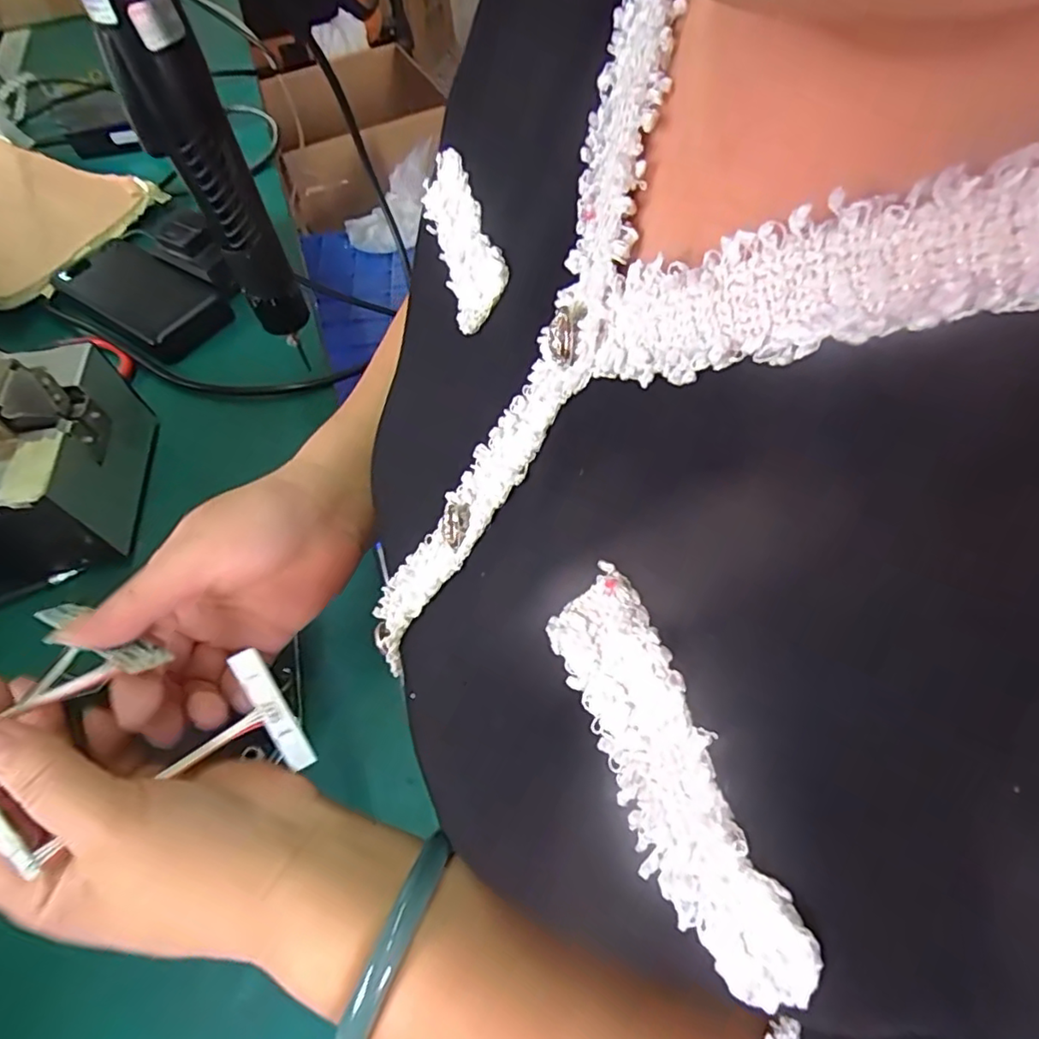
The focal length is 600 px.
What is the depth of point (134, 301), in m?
0.508
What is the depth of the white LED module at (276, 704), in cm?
24.3
